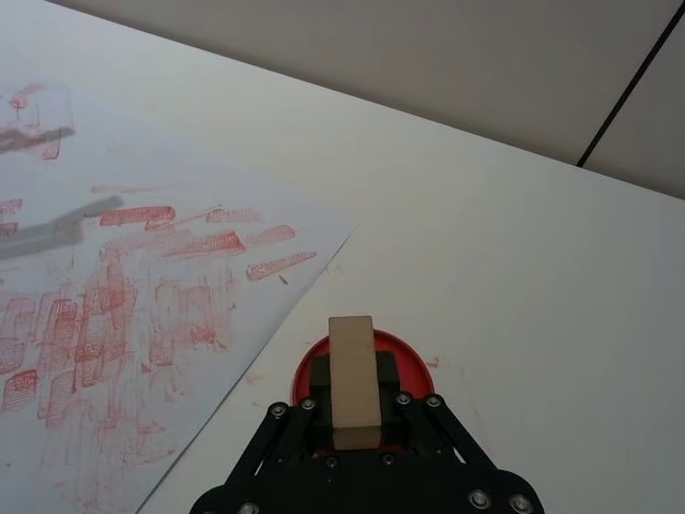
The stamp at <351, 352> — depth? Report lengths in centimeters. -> ~15.6 cm
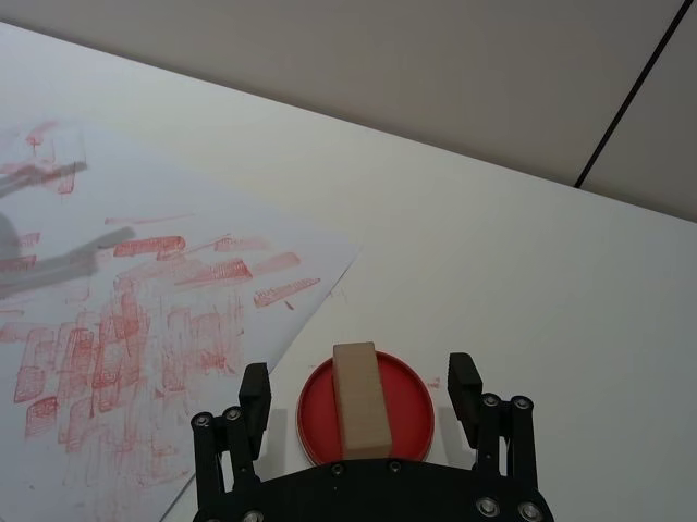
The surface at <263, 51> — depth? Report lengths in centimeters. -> ~37.2 cm
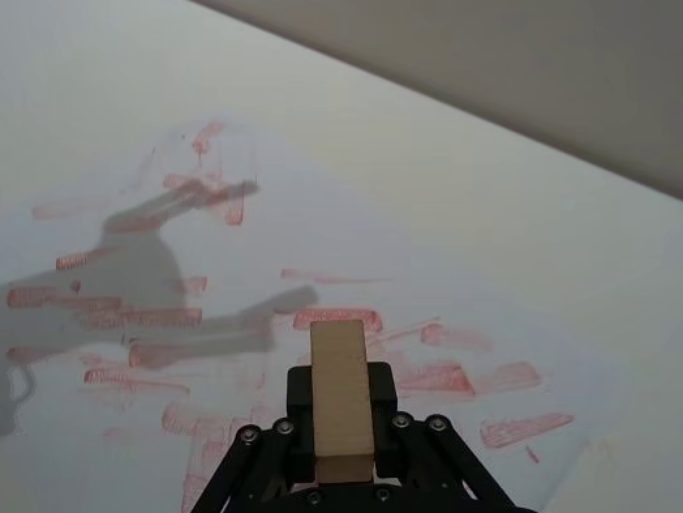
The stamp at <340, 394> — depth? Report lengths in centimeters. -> ~15.1 cm
